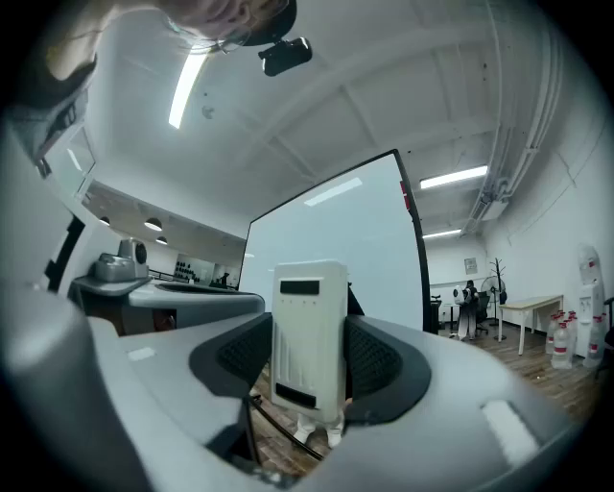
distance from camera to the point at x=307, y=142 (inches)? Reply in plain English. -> That's 106.2 inches.
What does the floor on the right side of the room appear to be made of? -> Wood or wood-look planks
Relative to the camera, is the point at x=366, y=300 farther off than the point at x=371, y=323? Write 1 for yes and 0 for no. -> 1
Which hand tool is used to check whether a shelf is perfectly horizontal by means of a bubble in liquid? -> A spirit level
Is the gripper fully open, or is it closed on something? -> It is closed on a pale, rectangular object held between its black pads.
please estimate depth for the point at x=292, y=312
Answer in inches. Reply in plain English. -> Its depth is about 3.6 inches.
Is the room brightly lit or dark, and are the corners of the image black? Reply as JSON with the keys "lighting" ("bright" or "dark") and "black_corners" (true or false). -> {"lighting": "bright", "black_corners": true}
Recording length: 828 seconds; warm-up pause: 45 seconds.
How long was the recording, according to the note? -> 828 seconds
